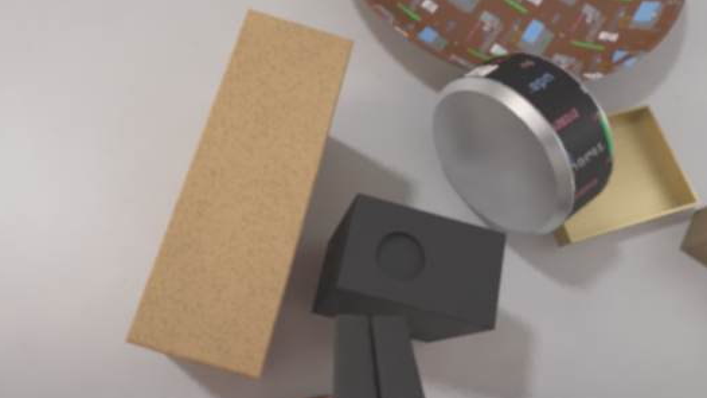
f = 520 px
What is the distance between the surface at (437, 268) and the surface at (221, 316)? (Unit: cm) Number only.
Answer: 8.2
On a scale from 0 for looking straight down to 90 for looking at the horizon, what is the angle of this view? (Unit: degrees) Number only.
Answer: 22
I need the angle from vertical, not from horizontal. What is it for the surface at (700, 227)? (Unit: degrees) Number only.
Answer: 0
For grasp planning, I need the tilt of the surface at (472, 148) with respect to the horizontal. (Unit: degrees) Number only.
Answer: 90
